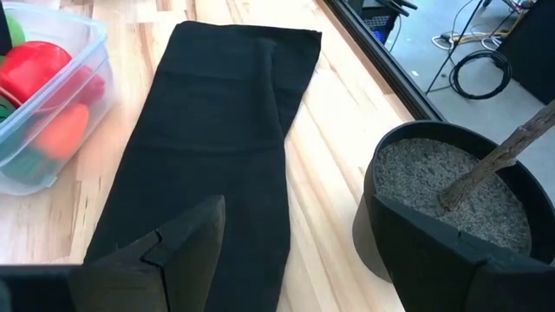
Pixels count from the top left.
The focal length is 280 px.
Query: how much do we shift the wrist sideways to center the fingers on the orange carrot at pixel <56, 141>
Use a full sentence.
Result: Seen from the wrist camera, the orange carrot at pixel <56, 141> is offset from the fingertips by 20.2 cm to the left.
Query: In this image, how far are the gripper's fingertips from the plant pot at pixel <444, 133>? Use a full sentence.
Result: The straight-line distance between the gripper tips and the plant pot at pixel <444, 133> is 17.1 cm.
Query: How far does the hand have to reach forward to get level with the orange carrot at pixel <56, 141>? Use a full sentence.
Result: Looking down the gripper's axis, the fingertips are behind the orange carrot at pixel <56, 141> by 13.8 cm.
